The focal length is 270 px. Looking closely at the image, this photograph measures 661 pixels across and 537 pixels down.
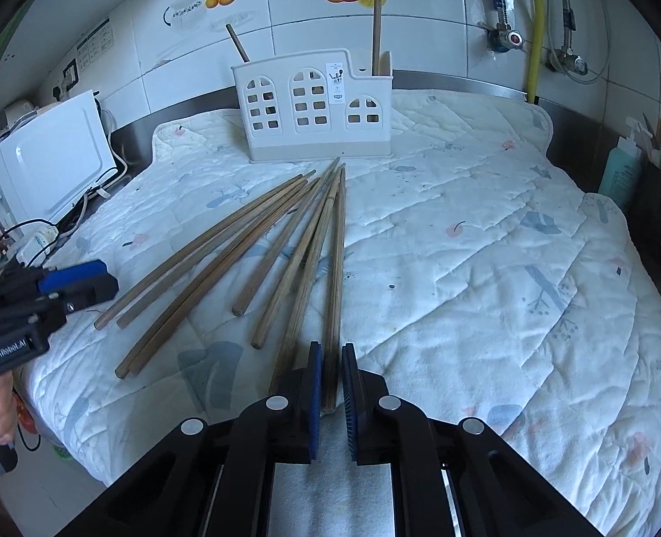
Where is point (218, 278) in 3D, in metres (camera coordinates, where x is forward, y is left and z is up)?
(0.174, 0.076, -0.006)

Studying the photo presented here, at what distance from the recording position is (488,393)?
10.1 cm

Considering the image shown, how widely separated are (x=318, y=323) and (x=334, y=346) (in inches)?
0.72

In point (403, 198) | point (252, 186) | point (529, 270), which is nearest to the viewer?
point (529, 270)

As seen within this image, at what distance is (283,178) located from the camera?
11.31 inches

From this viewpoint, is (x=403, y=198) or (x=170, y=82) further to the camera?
(x=170, y=82)

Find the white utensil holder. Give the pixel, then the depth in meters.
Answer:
[314,107], 0.283 meters

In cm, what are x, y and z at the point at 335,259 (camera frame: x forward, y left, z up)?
(17.3, -0.3, 0.5)

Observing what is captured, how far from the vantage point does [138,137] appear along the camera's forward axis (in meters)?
0.49

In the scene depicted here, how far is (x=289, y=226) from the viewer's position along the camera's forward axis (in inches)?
8.25

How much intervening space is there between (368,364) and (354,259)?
0.07m

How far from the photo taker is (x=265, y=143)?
1.068 ft

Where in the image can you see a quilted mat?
(485,256)

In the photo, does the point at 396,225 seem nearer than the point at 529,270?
No

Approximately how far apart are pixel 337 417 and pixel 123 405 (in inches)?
4.69

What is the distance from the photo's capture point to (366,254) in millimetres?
180

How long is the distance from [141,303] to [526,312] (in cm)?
25.6

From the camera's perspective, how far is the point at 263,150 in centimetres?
33.2

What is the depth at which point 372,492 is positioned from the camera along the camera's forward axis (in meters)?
0.08

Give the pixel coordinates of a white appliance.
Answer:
(51, 171)
